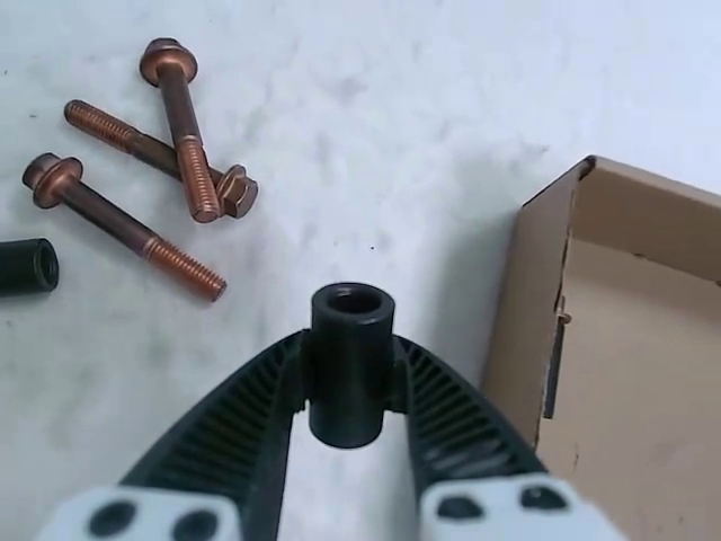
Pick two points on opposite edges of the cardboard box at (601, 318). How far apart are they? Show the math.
True size ≈ 13.0 cm
Opposite edges: (601, 158), (601, 506)
Size in pixels = 506 - 158 = 348 px
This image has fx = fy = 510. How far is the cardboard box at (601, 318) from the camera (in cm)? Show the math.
Depth = focal length × true size / size in pixels = 510 × 13.0 / 348 = 19.1 cm
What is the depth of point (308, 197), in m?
0.203
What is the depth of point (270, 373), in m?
0.111
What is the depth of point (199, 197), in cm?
17.2
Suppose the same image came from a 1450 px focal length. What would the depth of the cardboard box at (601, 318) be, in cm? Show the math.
Depth = focal length × true size / size in pixels = 1450 × 13.0 / 348 = 54.2 cm
